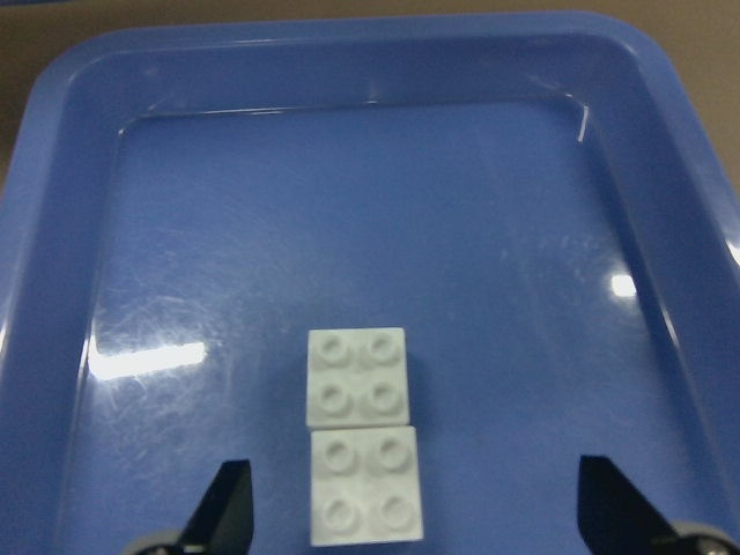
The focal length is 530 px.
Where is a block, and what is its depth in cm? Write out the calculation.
Position in the image: (365, 497)
Opposite edges: (311, 488), (418, 483)
Size in pixels = sqrt((418 - 311)**2 + (488 - 483)**2) = 107 px
Real size ~ 3.2 cm
Depth = focal length * real size / size in pixels = 530 * 3.2 / 107 = 15.9 cm
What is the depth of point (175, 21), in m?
0.276
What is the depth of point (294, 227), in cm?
22.0
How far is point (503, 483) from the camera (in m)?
0.176
